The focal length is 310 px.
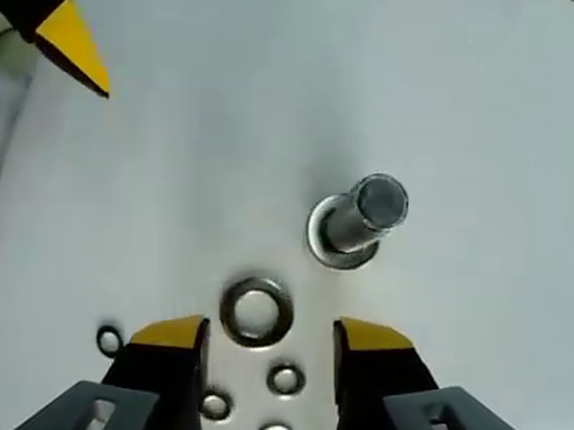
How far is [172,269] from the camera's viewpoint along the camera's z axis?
0.478ft

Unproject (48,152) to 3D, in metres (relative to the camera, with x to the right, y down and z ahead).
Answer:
(-0.161, -0.040, 0.158)

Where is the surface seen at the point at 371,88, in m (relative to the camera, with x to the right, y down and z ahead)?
(0.054, -0.077, 0.174)

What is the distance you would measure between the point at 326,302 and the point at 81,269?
0.441 feet

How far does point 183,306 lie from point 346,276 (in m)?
0.082

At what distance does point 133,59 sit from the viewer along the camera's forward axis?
17.6 centimetres

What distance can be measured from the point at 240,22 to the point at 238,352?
0.688 feet

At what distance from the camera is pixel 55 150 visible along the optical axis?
0.159m

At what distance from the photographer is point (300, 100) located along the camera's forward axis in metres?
0.170

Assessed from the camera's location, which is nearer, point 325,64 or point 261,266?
point 261,266

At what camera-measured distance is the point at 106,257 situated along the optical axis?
0.145m

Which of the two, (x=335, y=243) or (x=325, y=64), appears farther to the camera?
(x=325, y=64)

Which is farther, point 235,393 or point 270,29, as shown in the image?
point 270,29

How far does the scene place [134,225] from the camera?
0.150 m

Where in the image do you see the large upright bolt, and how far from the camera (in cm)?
[358, 217], 9.2 cm

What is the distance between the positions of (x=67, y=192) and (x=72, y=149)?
3.0cm

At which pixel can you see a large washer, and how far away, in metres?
(258, 313), 0.142 metres

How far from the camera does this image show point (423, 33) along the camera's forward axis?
0.619ft

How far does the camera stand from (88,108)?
6.55 inches
